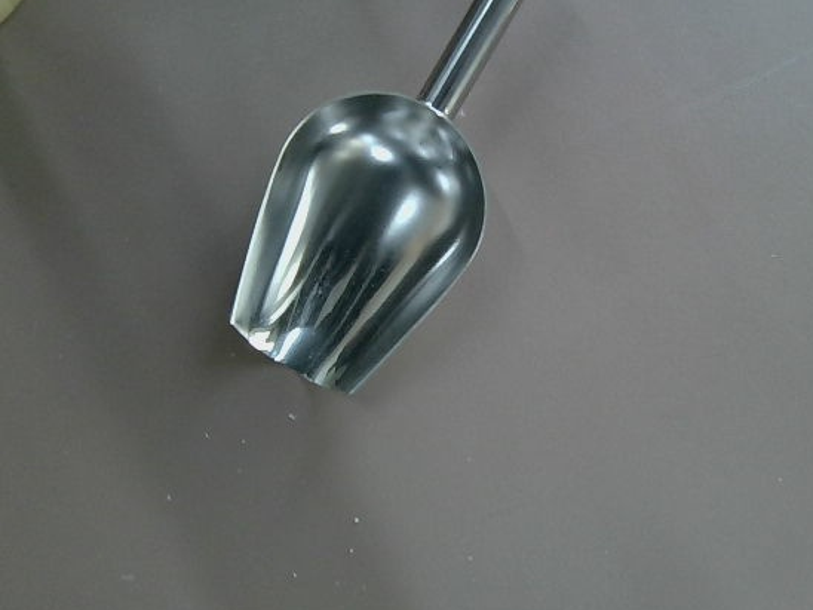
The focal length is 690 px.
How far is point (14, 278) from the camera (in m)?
0.343
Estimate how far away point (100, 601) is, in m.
0.350
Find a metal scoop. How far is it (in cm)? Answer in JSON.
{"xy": [371, 218], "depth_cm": 31.7}
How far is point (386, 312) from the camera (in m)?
0.323
